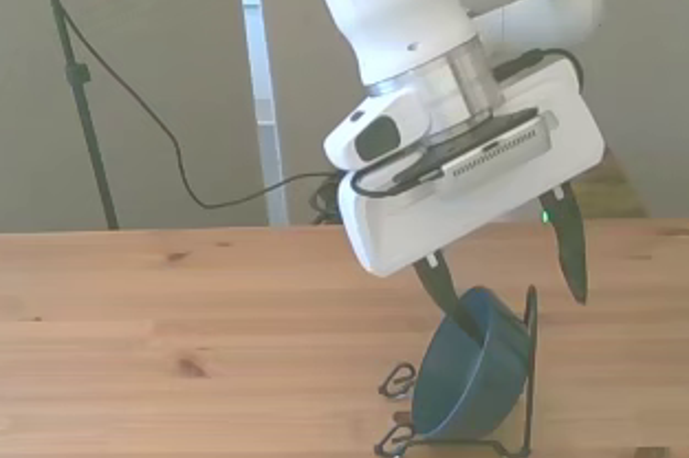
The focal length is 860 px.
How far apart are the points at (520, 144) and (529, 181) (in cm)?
2.8
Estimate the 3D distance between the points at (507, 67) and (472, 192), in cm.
9.3
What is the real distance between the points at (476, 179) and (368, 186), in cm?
8.1
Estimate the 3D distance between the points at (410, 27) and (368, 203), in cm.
12.1
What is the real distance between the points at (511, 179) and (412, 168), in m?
0.07
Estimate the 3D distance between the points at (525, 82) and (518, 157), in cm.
5.3
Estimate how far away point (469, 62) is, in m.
0.58
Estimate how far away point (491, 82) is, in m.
0.59
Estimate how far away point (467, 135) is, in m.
0.59
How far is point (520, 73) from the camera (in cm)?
62.3
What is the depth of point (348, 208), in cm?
59.5
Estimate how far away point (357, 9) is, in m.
0.56
